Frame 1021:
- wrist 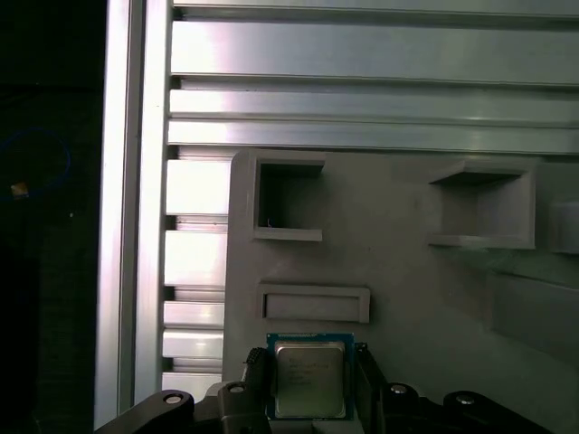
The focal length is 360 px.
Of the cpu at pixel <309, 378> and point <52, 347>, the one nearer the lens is the cpu at pixel <309, 378>.
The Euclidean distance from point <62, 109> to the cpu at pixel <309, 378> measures 1219 millimeters.
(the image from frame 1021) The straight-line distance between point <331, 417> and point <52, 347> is 1186 millimeters.
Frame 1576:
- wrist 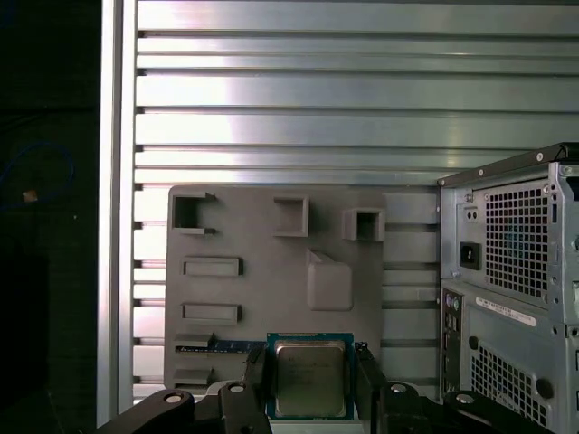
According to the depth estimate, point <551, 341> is 206 millimeters from the camera.
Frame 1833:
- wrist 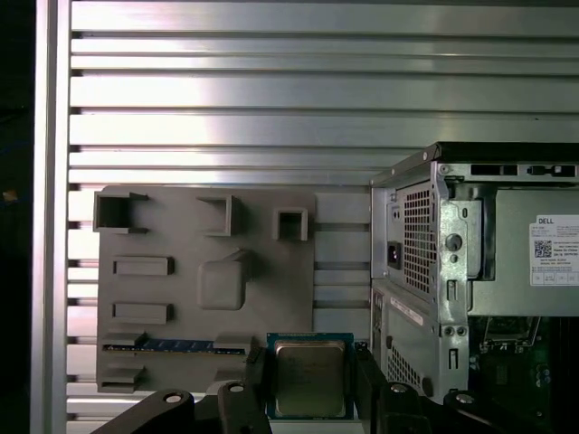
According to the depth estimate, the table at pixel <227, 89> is 372 millimeters from the camera.
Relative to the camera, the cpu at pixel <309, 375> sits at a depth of 148 millimeters.
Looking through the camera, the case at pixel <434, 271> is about 204 millimeters away.
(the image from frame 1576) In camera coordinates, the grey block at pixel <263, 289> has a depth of 360 millimeters.
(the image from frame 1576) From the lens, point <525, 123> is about 369 millimeters away.
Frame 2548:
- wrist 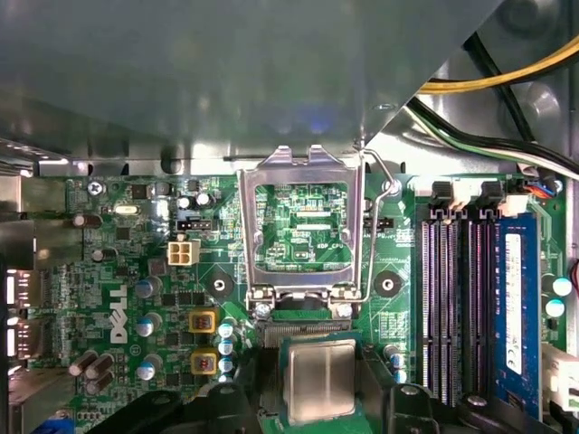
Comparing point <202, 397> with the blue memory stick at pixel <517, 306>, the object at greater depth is the blue memory stick at pixel <517, 306>.
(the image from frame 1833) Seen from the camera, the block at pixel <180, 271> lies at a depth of 363 millimeters.
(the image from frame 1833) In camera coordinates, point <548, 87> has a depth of 375 millimeters.
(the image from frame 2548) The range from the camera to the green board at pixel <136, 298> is 162 millimeters.
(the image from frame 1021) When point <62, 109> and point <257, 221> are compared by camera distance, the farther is point <62, 109>.
